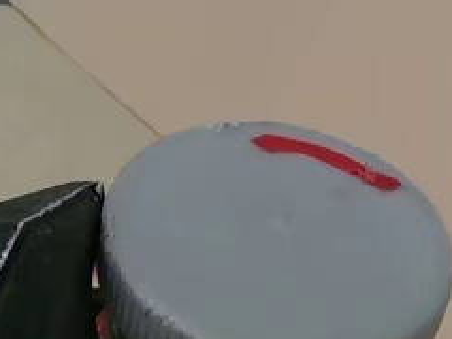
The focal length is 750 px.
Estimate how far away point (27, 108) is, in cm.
48.1
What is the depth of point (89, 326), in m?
0.089
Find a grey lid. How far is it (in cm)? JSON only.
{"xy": [277, 279], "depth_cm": 8.3}
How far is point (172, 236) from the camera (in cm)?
8.6
